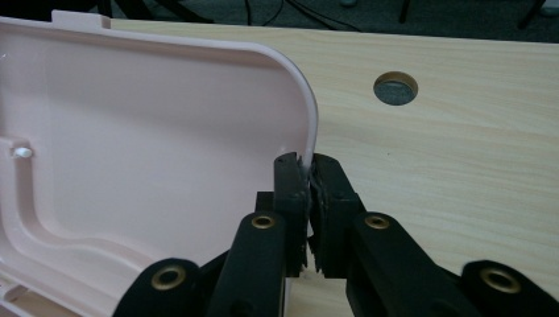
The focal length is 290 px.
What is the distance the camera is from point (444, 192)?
0.275 metres

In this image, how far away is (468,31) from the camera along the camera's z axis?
107.8cm

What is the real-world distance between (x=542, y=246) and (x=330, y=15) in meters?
1.224

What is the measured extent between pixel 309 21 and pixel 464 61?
1081mm

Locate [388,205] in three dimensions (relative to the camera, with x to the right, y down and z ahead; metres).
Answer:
(0.107, 0.046, 0.281)

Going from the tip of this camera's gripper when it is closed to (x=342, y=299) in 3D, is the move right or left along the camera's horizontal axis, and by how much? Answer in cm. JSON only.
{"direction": "right", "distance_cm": 4.8}

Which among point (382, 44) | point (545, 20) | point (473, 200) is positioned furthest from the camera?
point (545, 20)

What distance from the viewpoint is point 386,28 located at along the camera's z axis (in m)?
1.159

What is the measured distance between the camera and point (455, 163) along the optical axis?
0.285 m

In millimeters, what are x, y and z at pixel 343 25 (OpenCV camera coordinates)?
(271, -556, 1202)

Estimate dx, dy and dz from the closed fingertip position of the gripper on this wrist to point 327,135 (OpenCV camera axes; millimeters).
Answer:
(46, -32, 212)

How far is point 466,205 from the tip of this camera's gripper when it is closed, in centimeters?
23.1

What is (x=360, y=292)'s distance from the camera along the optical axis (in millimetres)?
69

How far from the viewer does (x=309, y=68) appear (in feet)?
1.210

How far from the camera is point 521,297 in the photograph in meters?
0.052

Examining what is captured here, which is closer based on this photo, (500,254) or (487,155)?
(500,254)

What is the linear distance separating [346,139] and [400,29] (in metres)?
1.046

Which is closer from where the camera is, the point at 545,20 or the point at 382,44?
the point at 382,44

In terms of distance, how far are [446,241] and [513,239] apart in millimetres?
55

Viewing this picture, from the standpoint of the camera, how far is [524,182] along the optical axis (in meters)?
0.266

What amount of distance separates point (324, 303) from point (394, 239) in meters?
0.223

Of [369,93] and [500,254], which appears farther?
[369,93]

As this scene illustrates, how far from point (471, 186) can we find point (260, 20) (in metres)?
1.290

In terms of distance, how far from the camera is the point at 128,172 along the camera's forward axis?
0.661 ft

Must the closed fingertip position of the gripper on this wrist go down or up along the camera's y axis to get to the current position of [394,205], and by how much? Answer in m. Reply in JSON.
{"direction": "down", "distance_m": 0.040}

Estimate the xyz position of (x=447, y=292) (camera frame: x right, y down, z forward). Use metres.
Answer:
(0.029, 0.023, 0.049)

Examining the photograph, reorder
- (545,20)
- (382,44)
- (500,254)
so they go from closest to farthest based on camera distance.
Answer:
(500,254) → (382,44) → (545,20)
